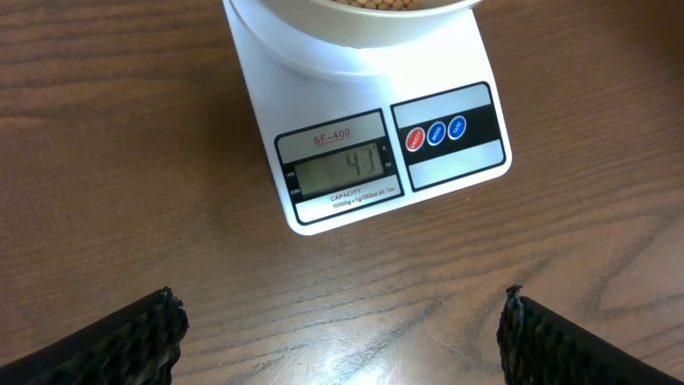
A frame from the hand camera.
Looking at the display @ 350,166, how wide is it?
~20 mm.
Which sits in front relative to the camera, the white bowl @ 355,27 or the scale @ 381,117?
The white bowl.
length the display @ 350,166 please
~51 mm.
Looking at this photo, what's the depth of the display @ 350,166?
~208 mm.
